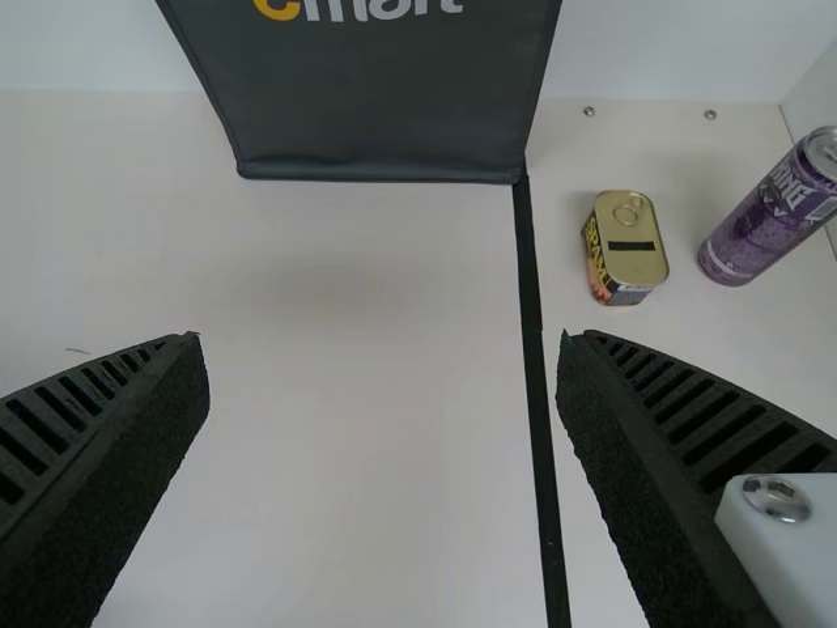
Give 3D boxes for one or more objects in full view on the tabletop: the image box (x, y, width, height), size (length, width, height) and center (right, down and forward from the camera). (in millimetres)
1. rectangular tin can: [582, 191, 88, 115]; [107, 65, 42]; [188, -58, 481] mm

